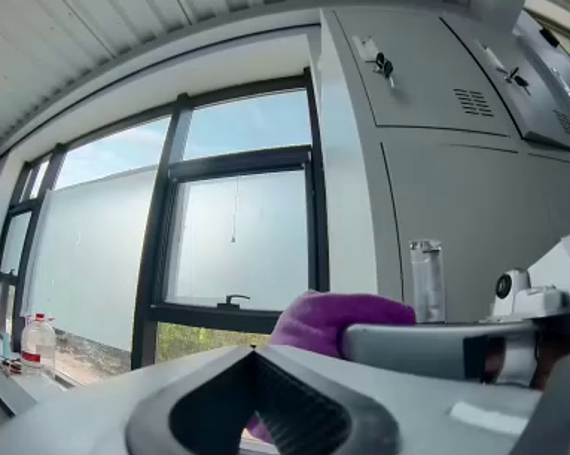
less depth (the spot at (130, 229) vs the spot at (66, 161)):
the spot at (130, 229)
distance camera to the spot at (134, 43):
4 feet
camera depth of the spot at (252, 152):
4 feet
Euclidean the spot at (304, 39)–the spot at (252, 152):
3 feet
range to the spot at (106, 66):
4 feet
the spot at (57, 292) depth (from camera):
4 feet
